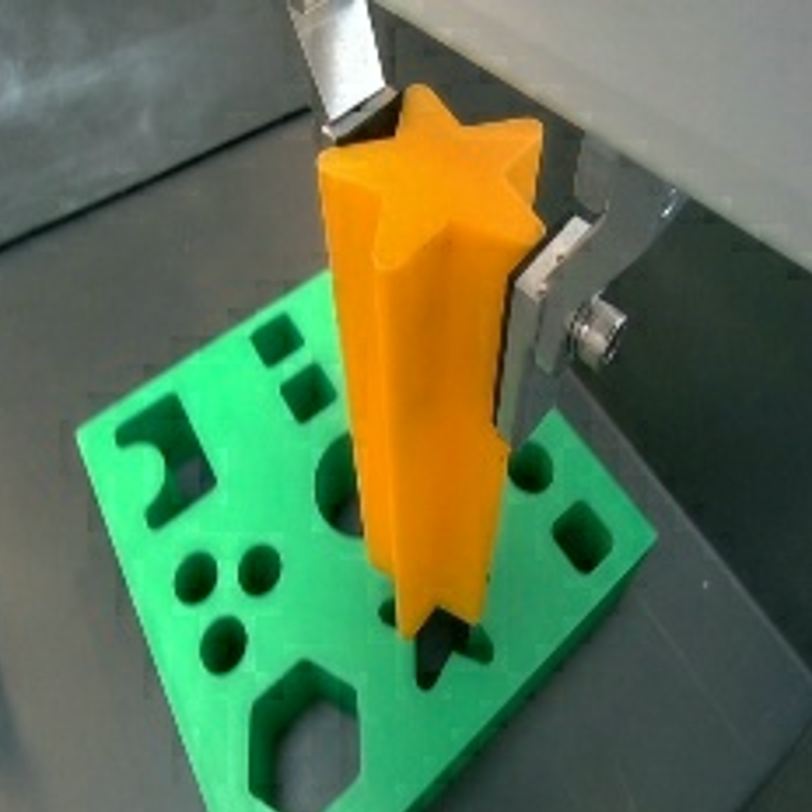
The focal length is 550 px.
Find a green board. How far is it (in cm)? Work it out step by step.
Position in the image: (225, 484)
Endpoints: (137, 393), (481, 737)
Size in pixels = sqrt((481 - 137)**2 + (737 - 393)**2) = 486 px
Actual size ~ 23.7 cm
Distance from the camera = focal length * actual size / size in pixels = 550 * 23.7 / 486 = 26.8 cm
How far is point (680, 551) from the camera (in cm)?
32.9
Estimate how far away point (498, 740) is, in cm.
28.2
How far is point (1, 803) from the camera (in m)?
0.268
